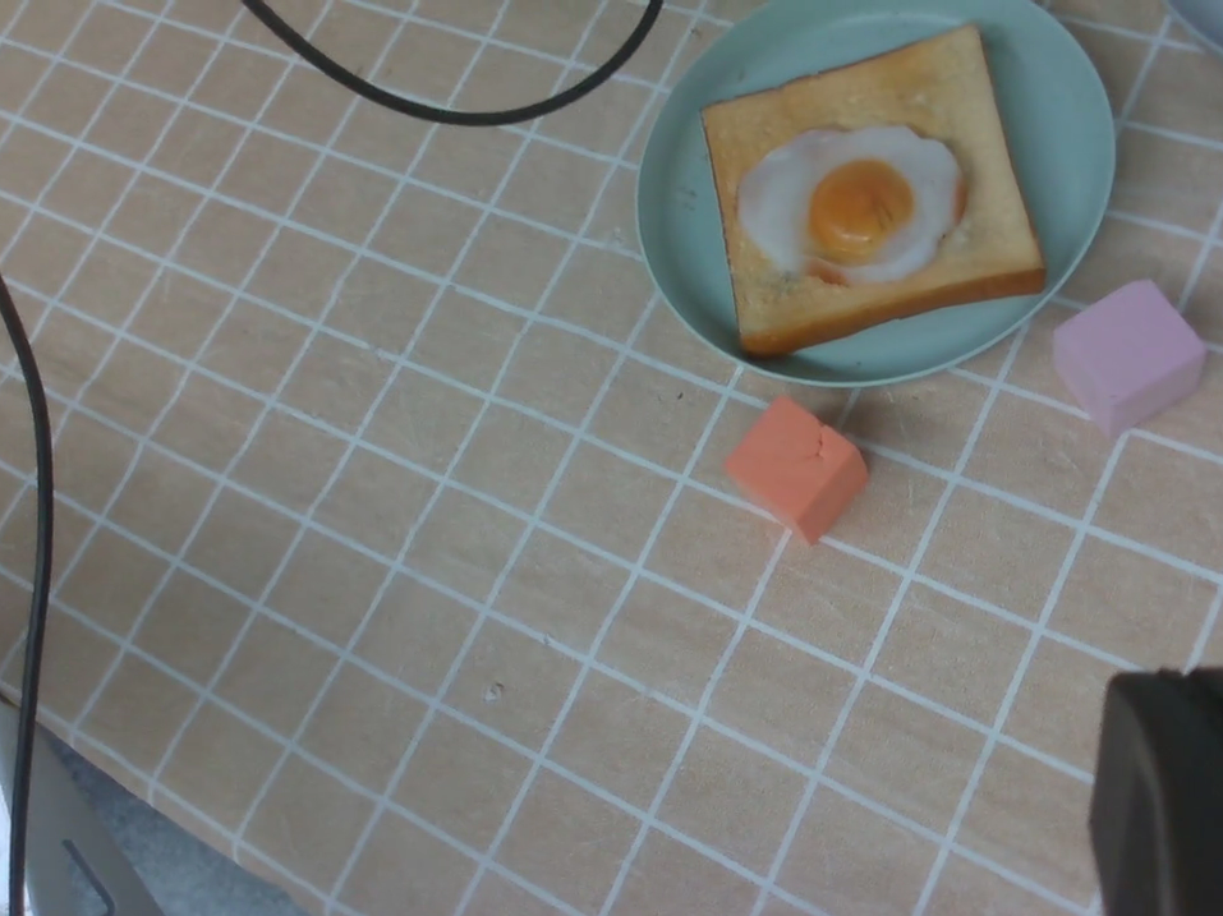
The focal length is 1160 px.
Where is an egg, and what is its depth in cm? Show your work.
Position in the image: (854, 193)
Edges: (739, 211), (964, 200)
Size in the image = √((964 - 739)² + (211 - 200)²) = 225 px
Actual size ≈ 8.6 cm
Depth = focal length × actual size / size in the image = 1160 × 8.6 / 225 = 44.3 cm
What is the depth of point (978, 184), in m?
0.437
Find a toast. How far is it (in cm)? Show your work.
Position in the image: (923, 87)
Edges: (723, 227), (1010, 157)
Size in the image = √((1010 - 723)² + (227 - 157)²) = 295 px
Actual size ≈ 11.2 cm
Depth = focal length × actual size / size in the image = 1160 × 11.2 / 295 = 44.0 cm
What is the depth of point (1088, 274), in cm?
43.8
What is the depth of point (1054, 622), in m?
0.401
